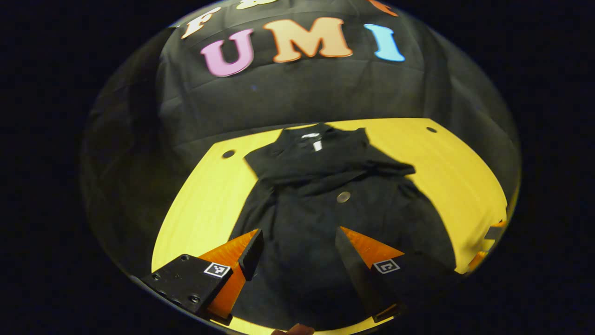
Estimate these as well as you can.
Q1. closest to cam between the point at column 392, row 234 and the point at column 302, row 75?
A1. point at column 392, row 234

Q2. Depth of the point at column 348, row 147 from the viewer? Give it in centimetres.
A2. 28.7

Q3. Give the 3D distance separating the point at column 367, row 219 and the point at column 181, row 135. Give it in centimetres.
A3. 94.1

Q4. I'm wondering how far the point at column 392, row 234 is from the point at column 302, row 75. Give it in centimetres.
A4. 68.4

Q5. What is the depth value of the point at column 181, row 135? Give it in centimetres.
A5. 63.2

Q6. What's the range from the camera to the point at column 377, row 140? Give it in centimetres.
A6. 37.9

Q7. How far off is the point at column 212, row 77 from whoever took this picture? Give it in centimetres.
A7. 50.5

